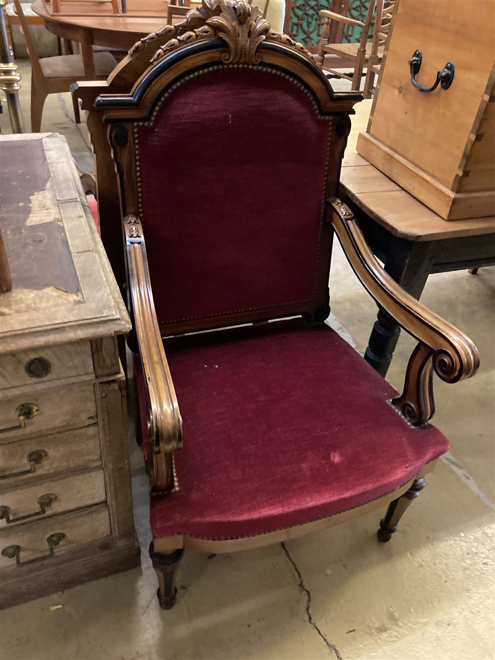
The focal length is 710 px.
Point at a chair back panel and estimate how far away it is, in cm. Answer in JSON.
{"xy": [234, 195], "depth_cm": 166.5}
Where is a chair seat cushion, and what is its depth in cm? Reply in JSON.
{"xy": [280, 430], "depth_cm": 156.4}
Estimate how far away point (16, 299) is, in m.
1.331
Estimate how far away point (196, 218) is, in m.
1.653
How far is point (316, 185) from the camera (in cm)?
174.3
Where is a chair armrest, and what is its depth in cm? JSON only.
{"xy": [152, 363], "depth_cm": 137.5}
